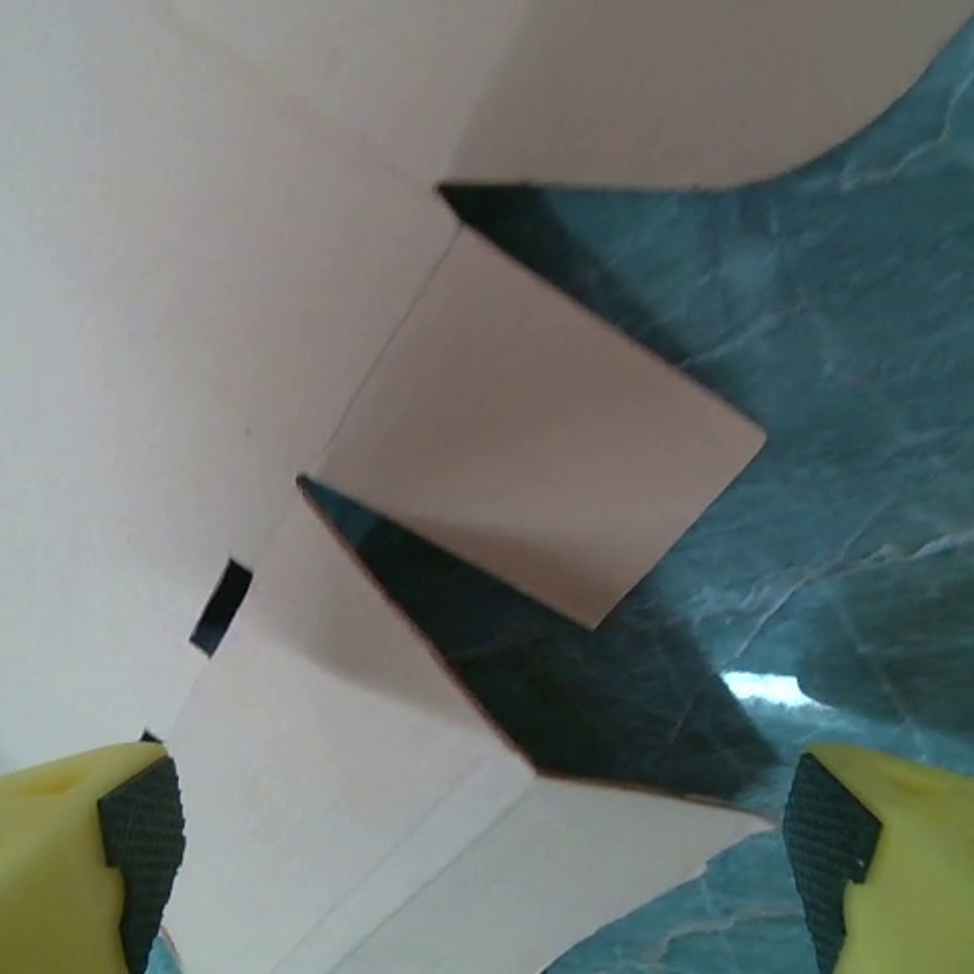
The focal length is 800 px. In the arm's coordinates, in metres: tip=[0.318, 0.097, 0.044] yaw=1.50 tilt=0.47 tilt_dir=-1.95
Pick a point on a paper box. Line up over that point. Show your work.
Paper box: at (149, 272)
Going straight down, the gripper lands at: (565, 662)
Offset right in the image ≈ -0.059 m
Offset up in the image ≈ 0.056 m
Image right, in the arm's axes = (cos(yaw), sin(yaw)) = (cos(1.50), sin(1.50)) = (0.071, 0.997)
Image up, in the arm's axes = (-sin(yaw), cos(yaw)) = (-0.997, 0.071)
Move = offset right × image right + offset up × image up = -0.059 × (0.071, 0.997) + 0.056 × (-0.997, 0.071) = (-0.060, -0.055) m
Goal = tip + move = (0.318, 0.097) + (-0.060, -0.055) = (0.258, 0.042) m
Length of the move = √((-0.060)² + (-0.055)²) = 0.081 m
Lined up already (within 0.02 m)? 0.081 ≥ 0.02, so no
